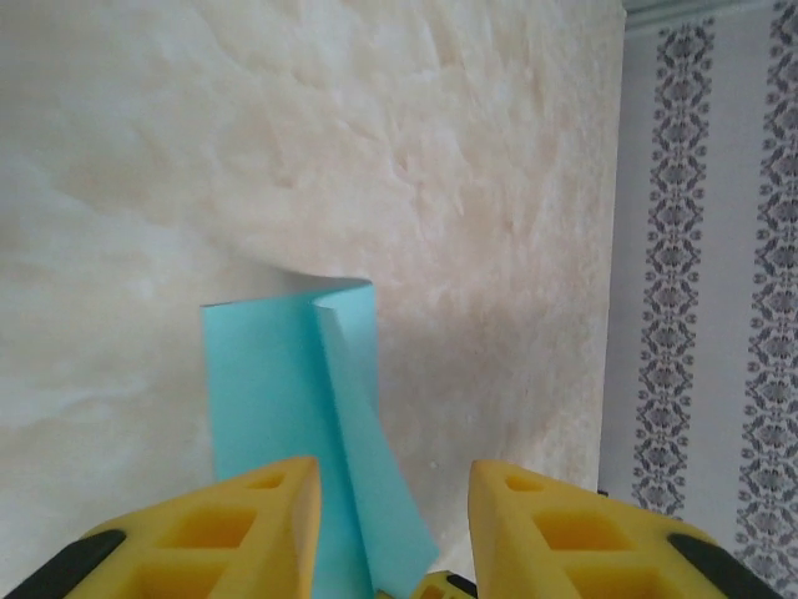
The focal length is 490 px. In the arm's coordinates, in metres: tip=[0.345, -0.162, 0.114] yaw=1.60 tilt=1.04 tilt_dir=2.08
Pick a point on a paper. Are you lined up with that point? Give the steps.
Paper: at (292, 358)
Spot straight below the gripper: (121, 406)
Error right in the image ≈ 0.071 m
Error up in the image ≈ 0.006 m
Image right, in the arm's axes = (cos(yaw), sin(yaw)) = (cos(1.60), sin(1.60)) = (-0.029, 1.000)
Image up, in the arm's axes = (-sin(yaw), cos(yaw)) = (-1.000, -0.029)
Move = error right * image right + error up * image up = 0.071 * (-0.029, 1.000) + 0.006 * (-1.000, -0.029) = (-0.008, 0.071) m
Target = tip + move = (0.345, -0.162) + (-0.008, 0.071) = (0.337, -0.091) m
Distance to move = sqrt((-0.008)^2 + 0.071^2) = 0.071 m
Lined up (within 0.02 m)? 0.071 >= 0.02, so no
